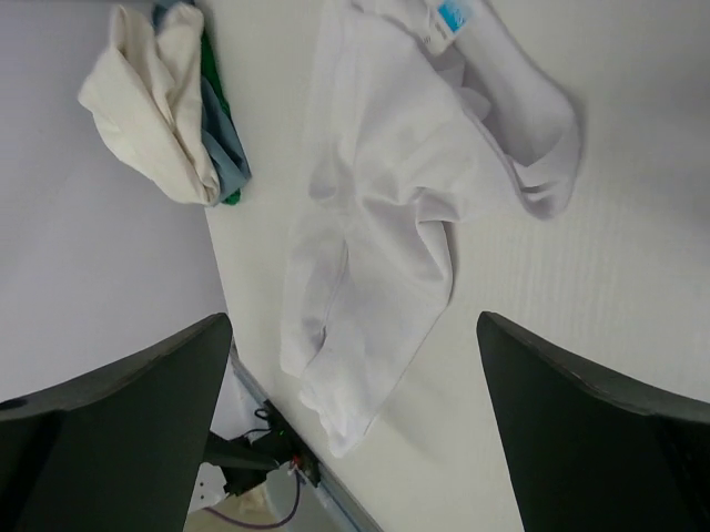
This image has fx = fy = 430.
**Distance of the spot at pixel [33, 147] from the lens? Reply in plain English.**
The depth of the spot at pixel [33, 147] is 694 mm.

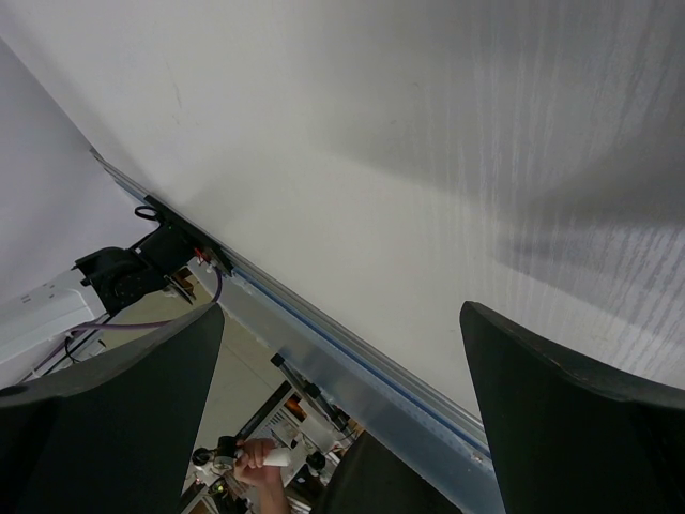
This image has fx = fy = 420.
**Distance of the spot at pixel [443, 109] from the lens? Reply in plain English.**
The depth of the spot at pixel [443, 109] is 128 mm.

